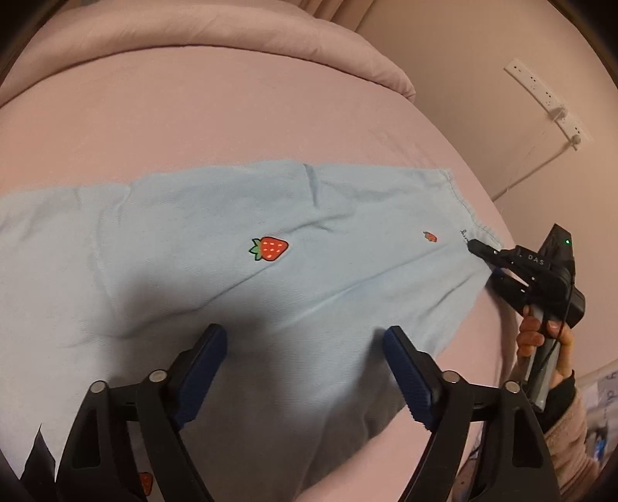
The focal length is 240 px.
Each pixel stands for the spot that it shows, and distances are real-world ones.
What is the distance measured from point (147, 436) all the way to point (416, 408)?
0.09 m

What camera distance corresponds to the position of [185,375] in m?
0.07

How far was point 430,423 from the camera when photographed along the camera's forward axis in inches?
2.31

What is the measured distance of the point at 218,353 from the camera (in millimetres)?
92

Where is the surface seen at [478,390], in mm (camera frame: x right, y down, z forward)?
(64, 48, 62)

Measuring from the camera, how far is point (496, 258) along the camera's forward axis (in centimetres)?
20.4

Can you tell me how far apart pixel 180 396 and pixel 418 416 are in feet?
0.27

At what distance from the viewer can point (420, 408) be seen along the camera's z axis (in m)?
0.07

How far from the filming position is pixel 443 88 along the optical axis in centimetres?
60.2

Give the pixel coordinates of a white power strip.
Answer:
(549, 100)

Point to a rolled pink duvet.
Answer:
[193, 43]

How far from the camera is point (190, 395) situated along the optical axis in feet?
0.22

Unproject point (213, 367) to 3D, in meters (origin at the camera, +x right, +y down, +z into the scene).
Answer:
(-0.039, 0.044, 0.087)

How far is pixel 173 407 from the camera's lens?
5.7 cm

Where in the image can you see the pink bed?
[193,116]

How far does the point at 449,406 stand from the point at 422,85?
104.9cm
